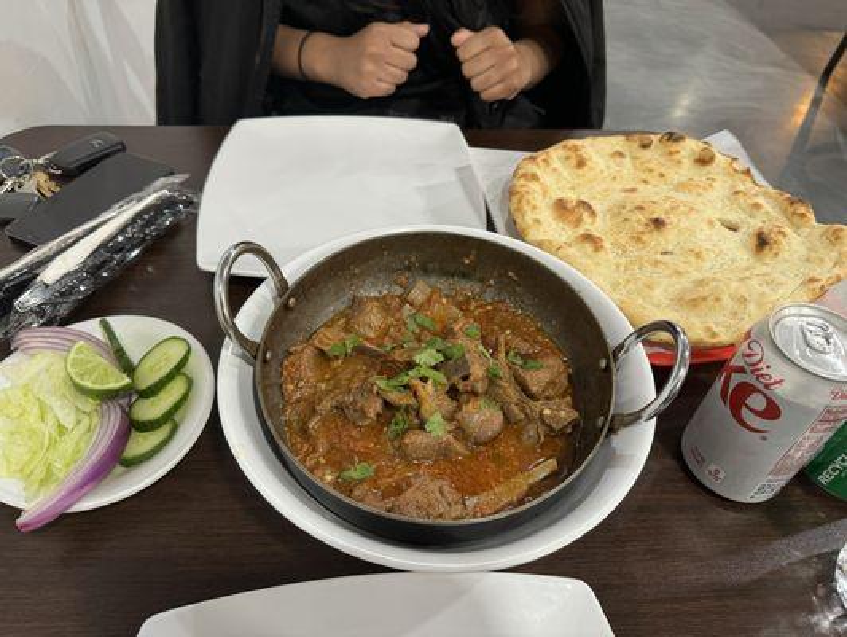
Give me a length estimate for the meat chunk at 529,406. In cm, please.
6 cm.
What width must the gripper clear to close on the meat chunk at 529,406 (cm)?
4 cm.
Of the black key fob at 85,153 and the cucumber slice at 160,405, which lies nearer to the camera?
The cucumber slice.
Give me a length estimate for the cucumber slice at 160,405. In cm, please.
5 cm.
